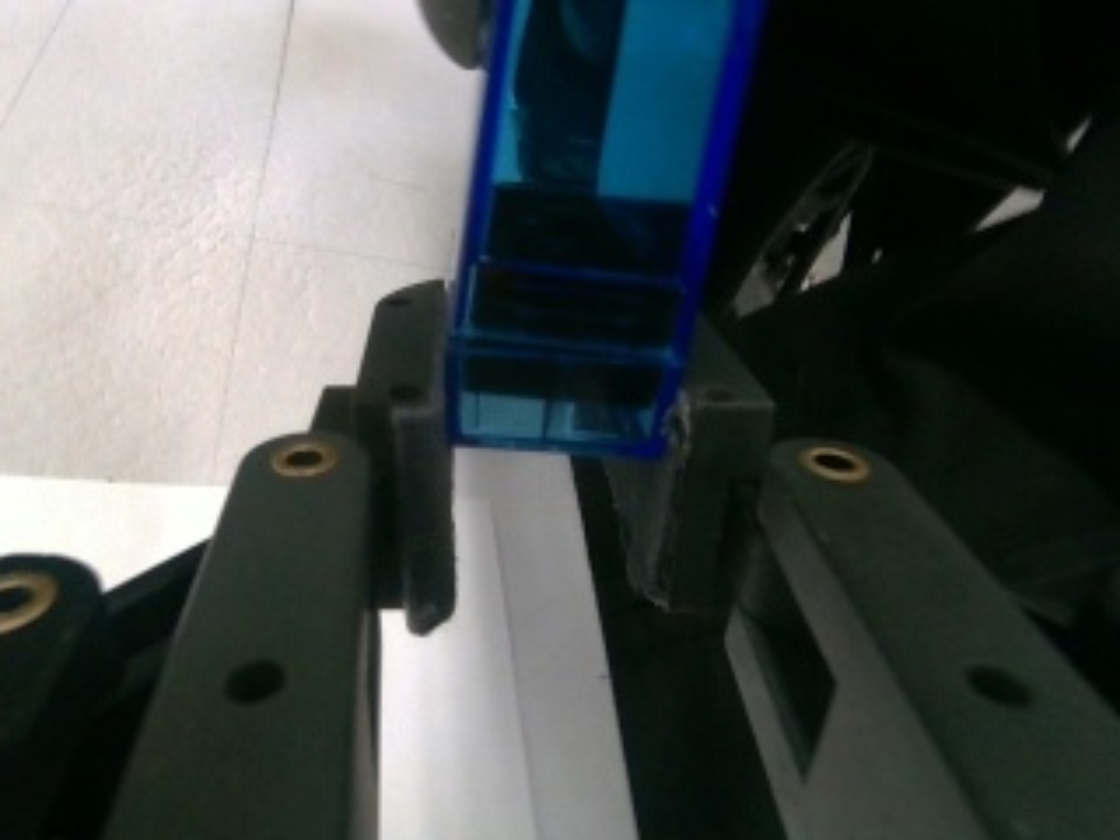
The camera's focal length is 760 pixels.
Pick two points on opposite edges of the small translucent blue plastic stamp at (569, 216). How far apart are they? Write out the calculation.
Physical size ≈ 2.7 cm
Edge pixels: (469, 202), (712, 236)
Size in pixels = √((712 - 469)² + (236 - 202)²) = 245 px
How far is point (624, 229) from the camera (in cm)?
8.3
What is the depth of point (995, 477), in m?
0.26
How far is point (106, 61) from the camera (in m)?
0.31
